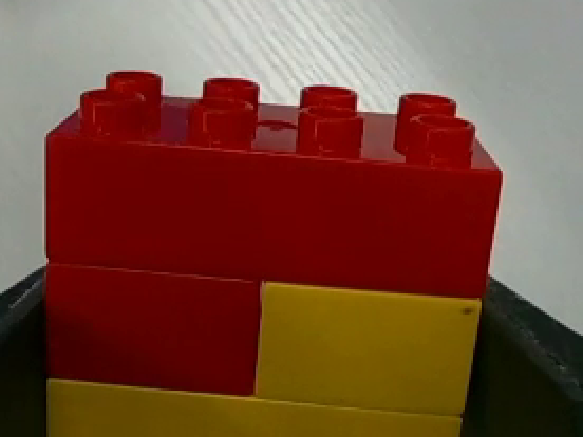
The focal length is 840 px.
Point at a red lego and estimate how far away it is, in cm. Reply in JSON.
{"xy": [326, 193], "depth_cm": 11.5}
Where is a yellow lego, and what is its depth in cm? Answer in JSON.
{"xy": [115, 435], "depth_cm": 12.6}
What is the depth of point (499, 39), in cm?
33.7
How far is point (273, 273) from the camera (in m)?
0.12
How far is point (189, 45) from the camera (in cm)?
34.5
